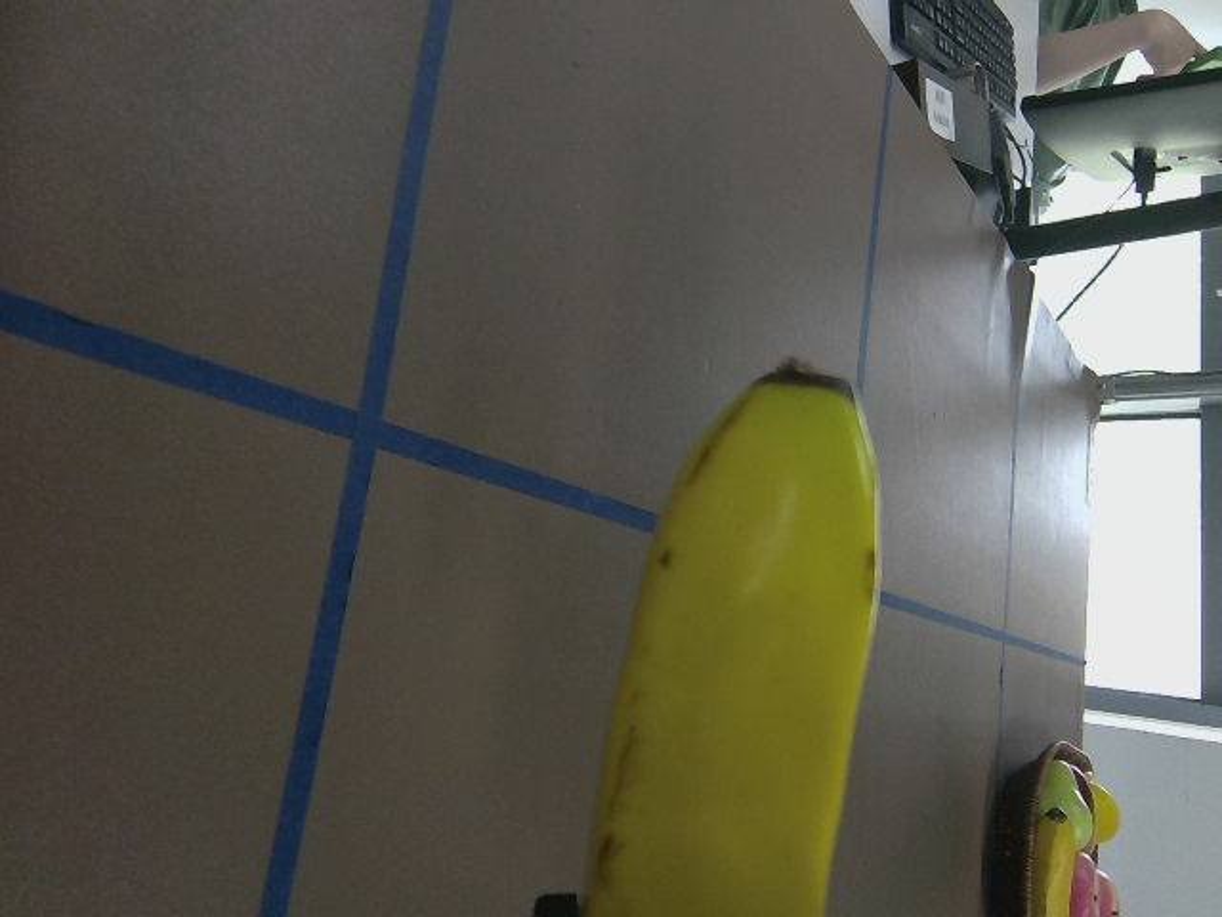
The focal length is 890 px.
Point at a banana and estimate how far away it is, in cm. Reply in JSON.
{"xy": [757, 610], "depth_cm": 12.7}
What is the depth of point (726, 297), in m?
0.486
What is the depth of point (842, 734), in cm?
13.3
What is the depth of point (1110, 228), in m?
1.040
